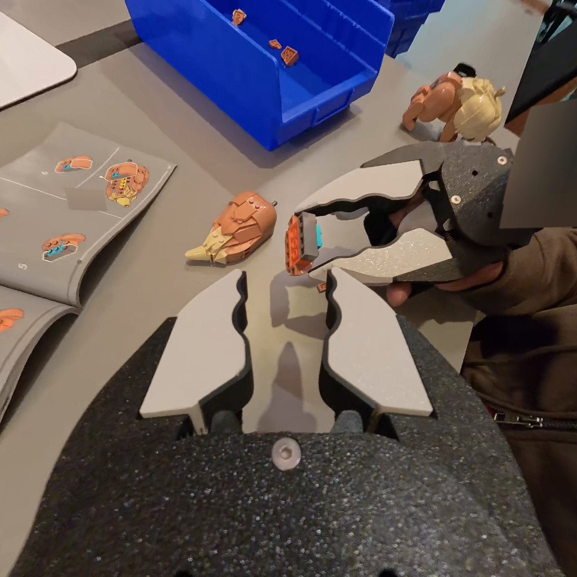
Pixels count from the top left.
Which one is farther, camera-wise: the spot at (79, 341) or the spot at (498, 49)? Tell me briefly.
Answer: The spot at (498, 49), I'd say.
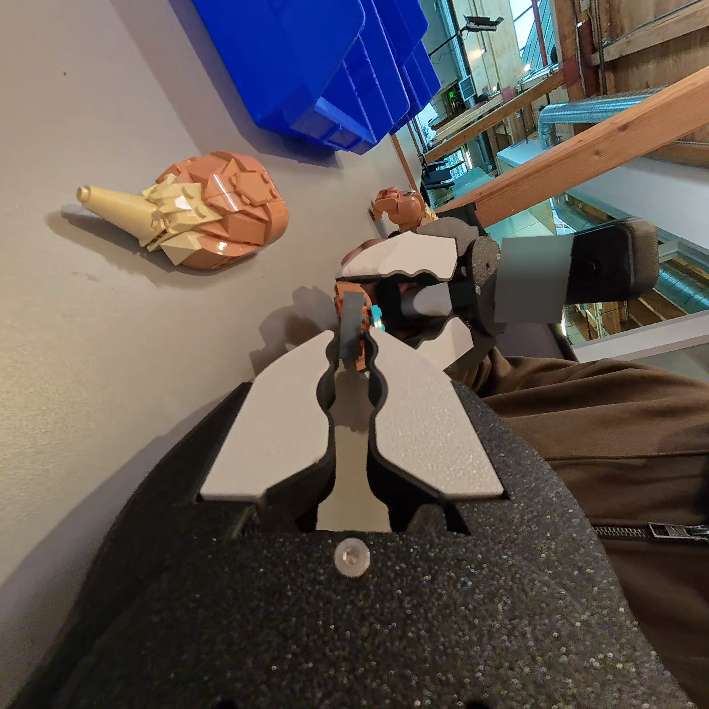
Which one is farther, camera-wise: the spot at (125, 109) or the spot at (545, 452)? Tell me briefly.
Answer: The spot at (545, 452), I'd say.
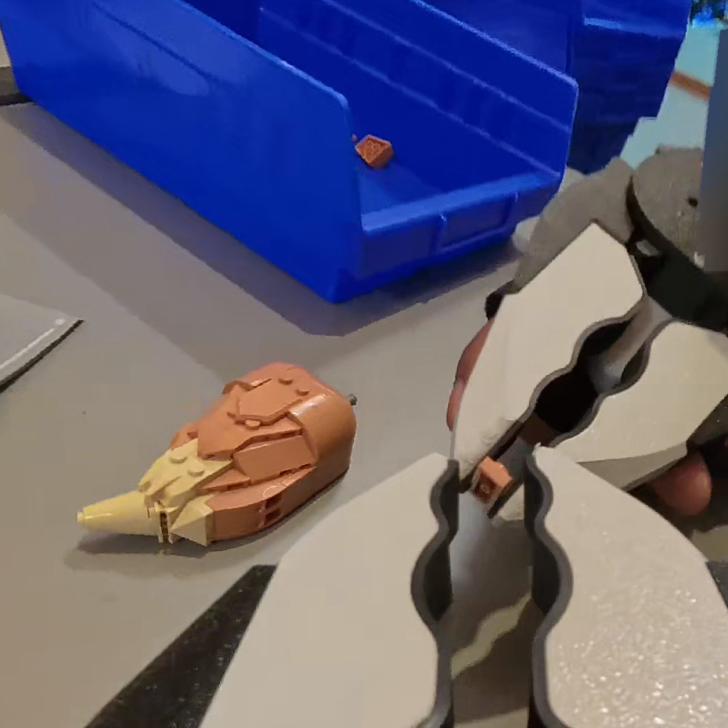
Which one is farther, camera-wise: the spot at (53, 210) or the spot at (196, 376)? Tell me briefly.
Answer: The spot at (53, 210), I'd say.
